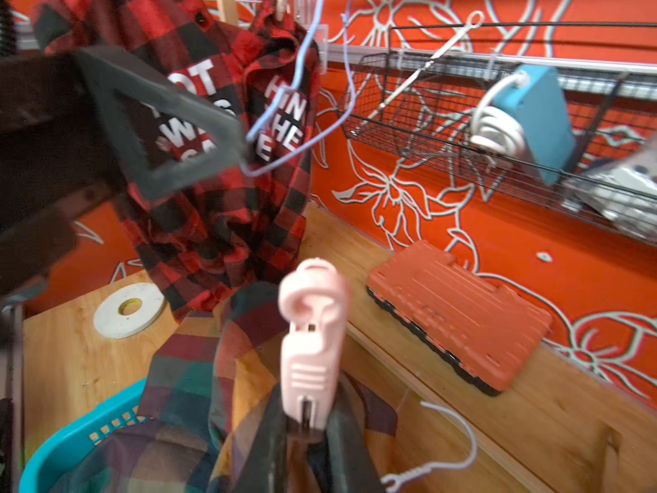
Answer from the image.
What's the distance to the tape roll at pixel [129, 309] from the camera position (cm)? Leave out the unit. 52.0
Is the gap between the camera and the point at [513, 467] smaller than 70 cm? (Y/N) Y
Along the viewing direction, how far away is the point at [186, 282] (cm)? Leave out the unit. 44.2
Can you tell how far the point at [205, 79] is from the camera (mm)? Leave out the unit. 348
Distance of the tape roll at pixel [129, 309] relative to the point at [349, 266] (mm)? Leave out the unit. 470
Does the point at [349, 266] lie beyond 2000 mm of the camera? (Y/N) N
